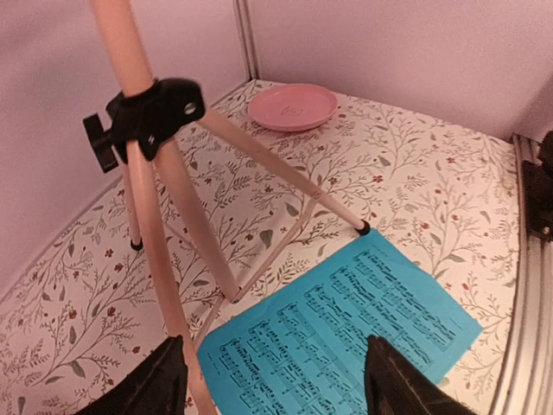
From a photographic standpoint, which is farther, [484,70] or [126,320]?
[484,70]

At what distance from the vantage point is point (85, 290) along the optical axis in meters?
0.376

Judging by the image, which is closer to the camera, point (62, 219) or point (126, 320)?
point (126, 320)

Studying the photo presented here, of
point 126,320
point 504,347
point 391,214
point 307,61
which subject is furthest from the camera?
point 307,61

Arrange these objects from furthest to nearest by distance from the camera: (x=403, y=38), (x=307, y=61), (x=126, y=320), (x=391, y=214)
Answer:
(x=307, y=61) → (x=403, y=38) → (x=391, y=214) → (x=126, y=320)

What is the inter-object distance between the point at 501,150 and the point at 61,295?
2.827 ft

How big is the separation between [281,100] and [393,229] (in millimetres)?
418

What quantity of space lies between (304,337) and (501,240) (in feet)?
1.057

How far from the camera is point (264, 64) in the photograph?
0.799m

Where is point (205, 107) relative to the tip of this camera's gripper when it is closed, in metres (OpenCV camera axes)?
(-0.041, -0.109, 0.071)

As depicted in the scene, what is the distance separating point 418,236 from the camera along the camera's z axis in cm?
37.9

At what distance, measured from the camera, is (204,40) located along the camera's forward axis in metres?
0.643

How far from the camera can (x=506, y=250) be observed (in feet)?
1.101

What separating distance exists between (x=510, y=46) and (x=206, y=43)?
70.2 cm

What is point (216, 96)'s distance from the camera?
29.62 inches

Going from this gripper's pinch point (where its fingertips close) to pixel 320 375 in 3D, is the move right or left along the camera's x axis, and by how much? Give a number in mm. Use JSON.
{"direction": "right", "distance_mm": 49}

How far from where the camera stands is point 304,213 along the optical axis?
1.418ft

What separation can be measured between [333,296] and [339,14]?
24.02 inches

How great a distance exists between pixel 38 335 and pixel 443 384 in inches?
21.81

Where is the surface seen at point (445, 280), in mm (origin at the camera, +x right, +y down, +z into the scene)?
(220, 98, 327)

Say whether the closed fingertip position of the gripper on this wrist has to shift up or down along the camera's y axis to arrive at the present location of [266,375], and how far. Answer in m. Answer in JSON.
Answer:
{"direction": "down", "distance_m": 0.134}

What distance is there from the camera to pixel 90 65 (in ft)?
1.424

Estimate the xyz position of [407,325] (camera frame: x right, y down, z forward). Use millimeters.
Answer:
(154, 141, 298)

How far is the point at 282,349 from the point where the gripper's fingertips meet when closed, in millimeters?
235

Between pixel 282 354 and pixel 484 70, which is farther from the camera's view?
pixel 484 70

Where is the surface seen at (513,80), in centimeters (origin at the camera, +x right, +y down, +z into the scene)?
(51.2, -26.3, 44.7)

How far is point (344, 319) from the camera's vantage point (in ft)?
1.040
